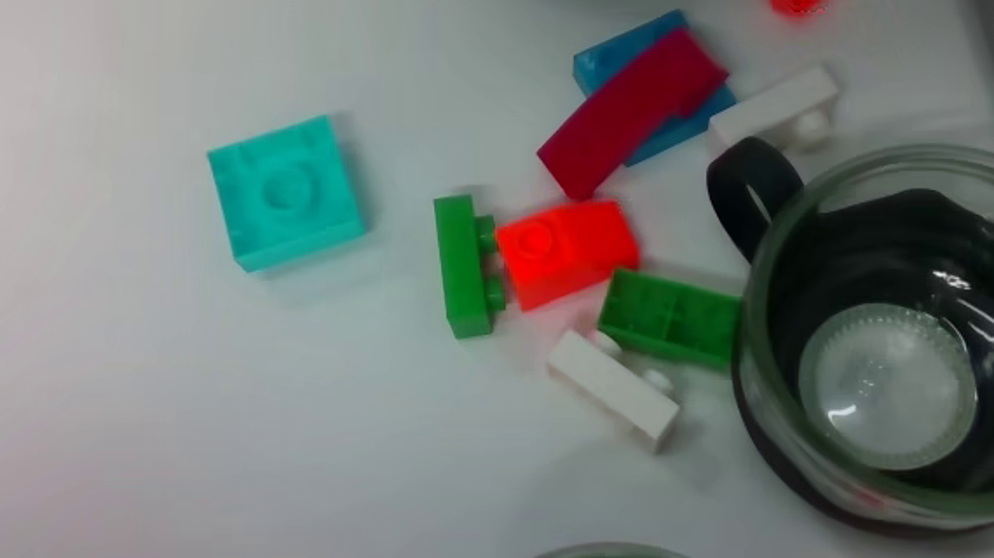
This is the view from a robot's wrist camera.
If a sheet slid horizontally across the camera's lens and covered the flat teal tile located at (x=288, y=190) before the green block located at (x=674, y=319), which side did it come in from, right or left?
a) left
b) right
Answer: a) left
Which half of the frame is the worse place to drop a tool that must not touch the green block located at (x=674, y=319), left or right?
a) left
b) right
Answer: b) right
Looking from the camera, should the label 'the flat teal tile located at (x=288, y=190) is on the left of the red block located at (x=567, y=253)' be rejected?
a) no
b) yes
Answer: a) no
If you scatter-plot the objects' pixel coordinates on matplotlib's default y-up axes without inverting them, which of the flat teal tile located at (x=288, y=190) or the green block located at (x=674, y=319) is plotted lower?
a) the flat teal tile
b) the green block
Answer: a) the flat teal tile
